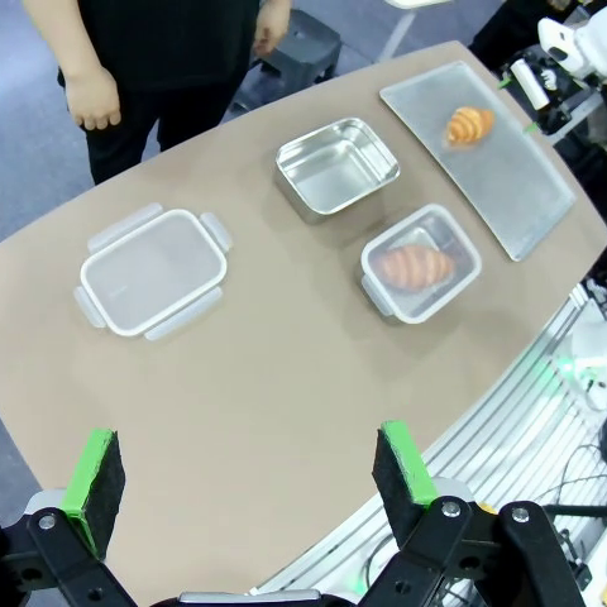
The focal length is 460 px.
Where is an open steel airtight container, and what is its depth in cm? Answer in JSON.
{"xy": [338, 166], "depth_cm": 72.4}
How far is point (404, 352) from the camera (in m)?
0.66
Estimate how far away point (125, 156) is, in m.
0.99
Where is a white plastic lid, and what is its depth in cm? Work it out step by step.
Position in the image: (152, 269)
Opposite edges: (97, 307), (209, 236)
Span in the image = √((209 − 97)² + (307 − 236)²) = 133 px
Real span ≈ 18.6 cm
Distance from the camera = focal length × real span / span in the image = 460 × 18.6 / 133 = 64.3 cm
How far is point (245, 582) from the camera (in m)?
0.53
